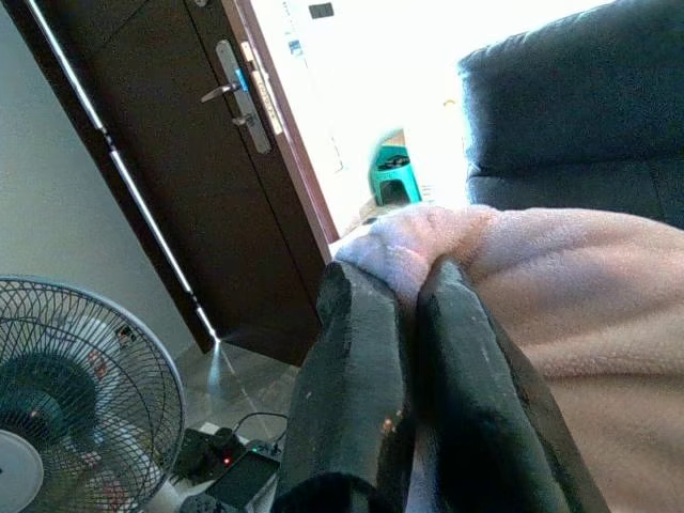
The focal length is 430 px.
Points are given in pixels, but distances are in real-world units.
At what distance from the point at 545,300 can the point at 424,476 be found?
0.048 metres

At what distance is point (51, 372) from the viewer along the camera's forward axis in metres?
0.462

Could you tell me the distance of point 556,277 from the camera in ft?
0.314

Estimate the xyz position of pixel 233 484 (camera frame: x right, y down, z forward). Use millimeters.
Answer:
(-179, 393, 711)

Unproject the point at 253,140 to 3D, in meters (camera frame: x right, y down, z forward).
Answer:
(-0.218, -0.268, 1.073)

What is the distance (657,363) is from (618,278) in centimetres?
1.9

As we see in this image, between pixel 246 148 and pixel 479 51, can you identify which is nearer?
pixel 479 51

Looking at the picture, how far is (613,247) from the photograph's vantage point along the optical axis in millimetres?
101

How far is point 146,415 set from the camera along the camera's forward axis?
49.3 cm

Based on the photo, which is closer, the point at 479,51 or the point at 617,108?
the point at 617,108

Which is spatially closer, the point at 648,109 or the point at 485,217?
the point at 485,217

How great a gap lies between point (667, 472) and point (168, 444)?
53.4 centimetres

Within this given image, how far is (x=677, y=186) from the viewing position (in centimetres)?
54.7

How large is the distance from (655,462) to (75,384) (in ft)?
1.758

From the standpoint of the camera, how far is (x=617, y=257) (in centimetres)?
9.7

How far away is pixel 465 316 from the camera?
0.068 m

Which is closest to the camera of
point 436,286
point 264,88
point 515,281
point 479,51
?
point 436,286

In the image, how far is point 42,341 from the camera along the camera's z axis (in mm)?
452

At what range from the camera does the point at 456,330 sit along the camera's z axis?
66 mm

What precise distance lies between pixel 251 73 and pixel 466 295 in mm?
1026

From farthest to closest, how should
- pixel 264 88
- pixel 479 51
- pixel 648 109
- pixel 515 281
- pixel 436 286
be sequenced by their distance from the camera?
pixel 264 88 → pixel 479 51 → pixel 648 109 → pixel 515 281 → pixel 436 286

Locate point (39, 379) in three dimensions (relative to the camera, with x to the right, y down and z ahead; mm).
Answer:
(-323, 141, 459)
